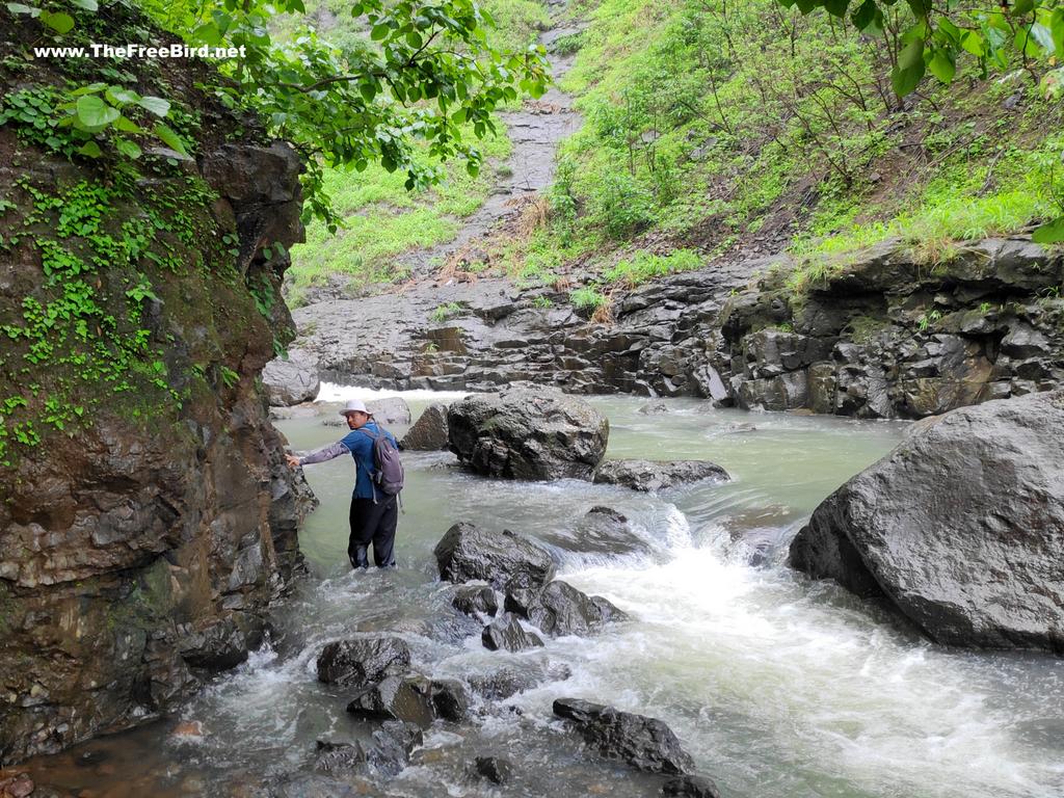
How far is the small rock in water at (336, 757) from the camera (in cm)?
394.1
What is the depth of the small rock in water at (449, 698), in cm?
452.0
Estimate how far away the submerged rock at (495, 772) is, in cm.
387.5
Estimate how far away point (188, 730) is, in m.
4.238
